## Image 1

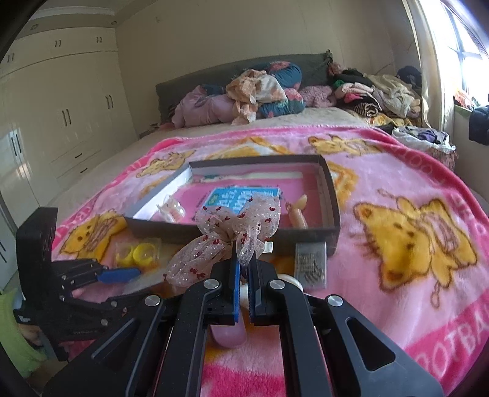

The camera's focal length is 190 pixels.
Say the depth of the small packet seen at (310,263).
~6.2 inches.

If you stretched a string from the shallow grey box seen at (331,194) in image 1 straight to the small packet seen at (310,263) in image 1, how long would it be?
~4.2 inches.

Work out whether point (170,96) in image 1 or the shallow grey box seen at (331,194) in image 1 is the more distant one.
Point (170,96) in image 1.

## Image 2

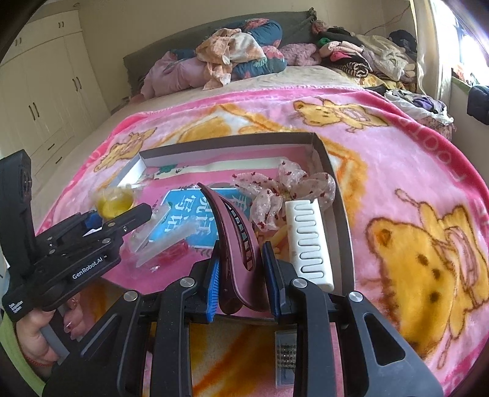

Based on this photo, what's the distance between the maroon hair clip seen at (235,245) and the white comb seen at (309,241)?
~2.0 inches.

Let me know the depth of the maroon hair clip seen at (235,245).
~4.0 inches.

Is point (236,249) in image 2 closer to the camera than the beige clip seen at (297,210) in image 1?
Yes.

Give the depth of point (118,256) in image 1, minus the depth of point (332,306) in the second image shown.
6.2 inches.

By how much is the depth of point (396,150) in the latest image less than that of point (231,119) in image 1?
38.6 inches.

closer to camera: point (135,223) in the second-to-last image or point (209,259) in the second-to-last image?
Point (209,259) in the second-to-last image.

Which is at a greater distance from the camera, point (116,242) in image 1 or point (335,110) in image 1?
Point (335,110) in image 1.

